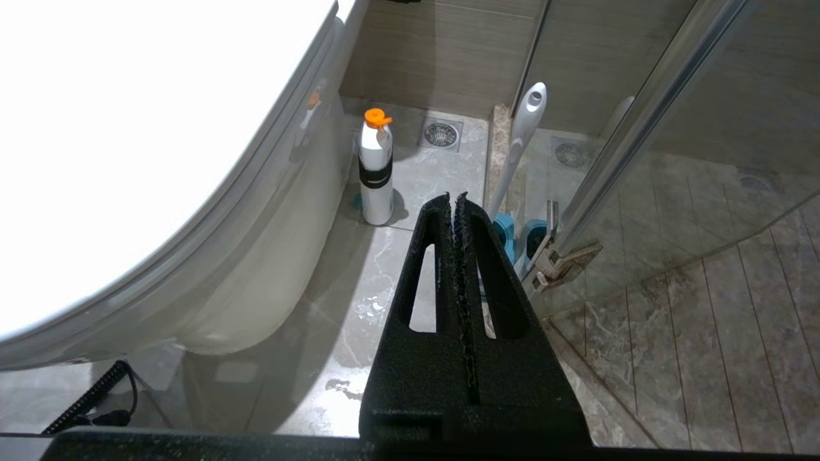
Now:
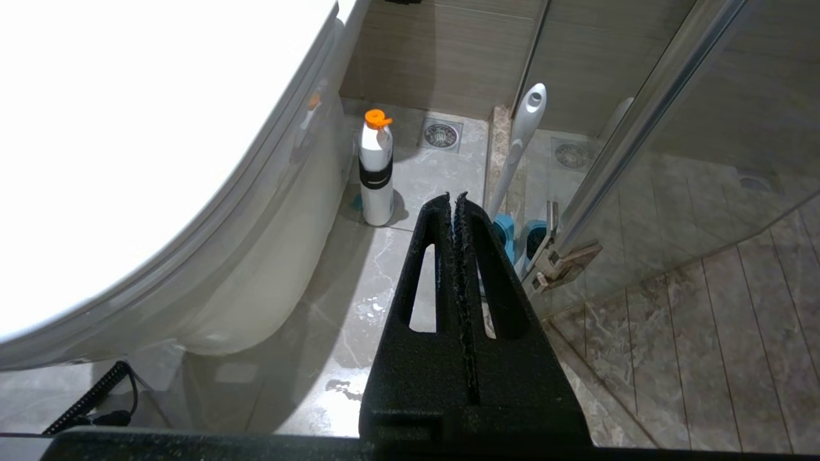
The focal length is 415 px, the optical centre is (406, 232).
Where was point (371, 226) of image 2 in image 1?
[371, 226]
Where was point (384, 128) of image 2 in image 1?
[383, 127]
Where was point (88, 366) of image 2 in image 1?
[88, 366]
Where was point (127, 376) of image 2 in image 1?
[126, 376]
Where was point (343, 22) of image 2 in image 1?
[343, 20]
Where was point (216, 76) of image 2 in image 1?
[215, 75]
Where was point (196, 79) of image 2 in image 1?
[196, 77]
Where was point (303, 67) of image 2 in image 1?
[302, 66]
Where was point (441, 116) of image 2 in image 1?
[441, 115]
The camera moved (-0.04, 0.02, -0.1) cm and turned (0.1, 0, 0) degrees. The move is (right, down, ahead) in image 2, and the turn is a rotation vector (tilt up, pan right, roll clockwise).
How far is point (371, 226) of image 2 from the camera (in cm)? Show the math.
Same point in image 1: (371, 226)
Lens distortion: small
Corrected for the turn = (371, 226) rotated by (-0.1, 0, 0) degrees = (371, 227)
Disparity in y = 227 - 226 = 1 px, too small to triangulate
Depth by eye ≈ 85.9 cm
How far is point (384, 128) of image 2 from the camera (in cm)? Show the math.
Same point in image 1: (383, 127)
Lens distortion: small
Corrected for the turn = (383, 127) rotated by (-0.1, 0, 0) degrees = (383, 128)
Disparity in x = 383 - 384 = -1 px, too small to triangulate
Depth by eye ≈ 65.3 cm
